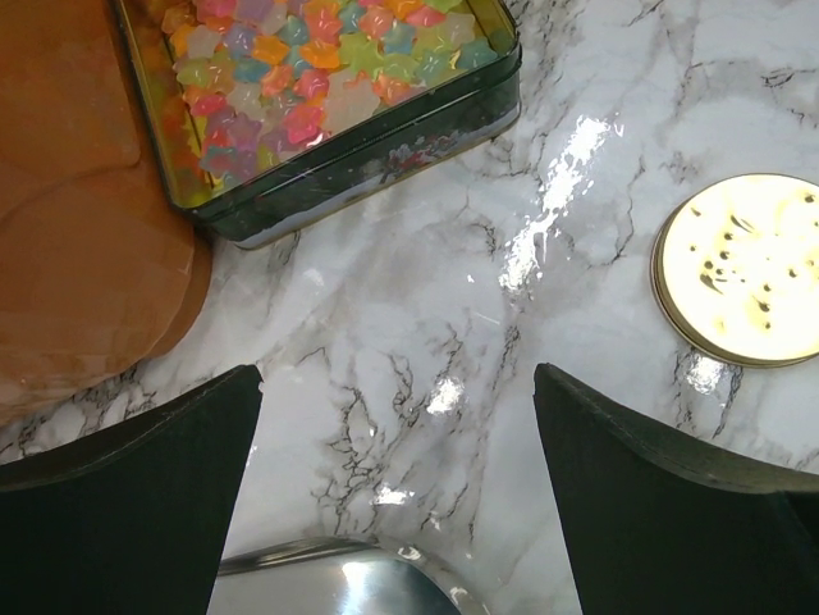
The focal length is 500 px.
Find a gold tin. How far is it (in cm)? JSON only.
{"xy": [735, 255], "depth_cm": 21.2}
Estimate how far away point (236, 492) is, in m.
0.13
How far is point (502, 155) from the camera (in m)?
0.25
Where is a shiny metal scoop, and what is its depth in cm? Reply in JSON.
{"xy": [325, 575], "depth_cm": 23.2}
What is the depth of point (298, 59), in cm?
27.5
